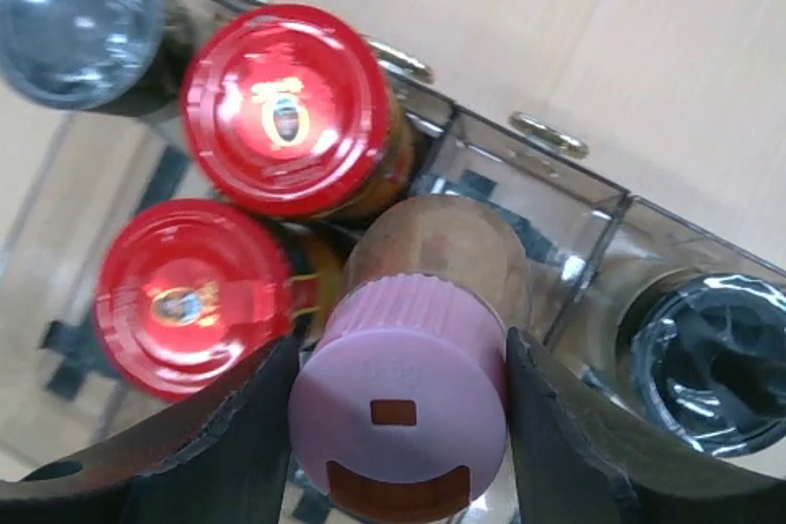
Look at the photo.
Out of the pink-capped jar and the red lid located at [285, 98], closest to the camera is the pink-capped jar.
The 3D distance between the pink-capped jar located at [397, 422] and the red lid located at [285, 98] comes to 4 in.
